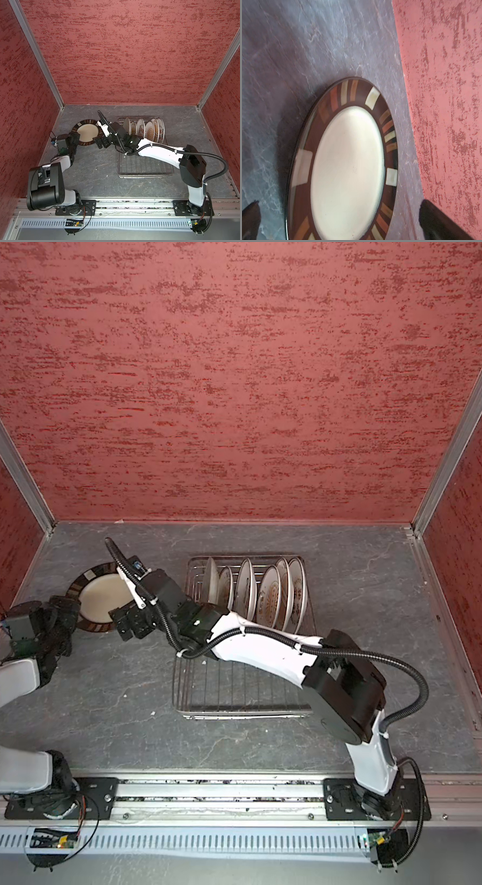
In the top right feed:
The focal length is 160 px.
How far ahead, along the approach direction, is the large dark-rimmed striped plate @ <345, 174> from the gripper fingers? [centimeters] 8.3 centimeters or so.
Relative to my fingertips, how far to the side is the large dark-rimmed striped plate @ <345, 174>? [centimeters] Roughly 0.8 centimeters to the right.
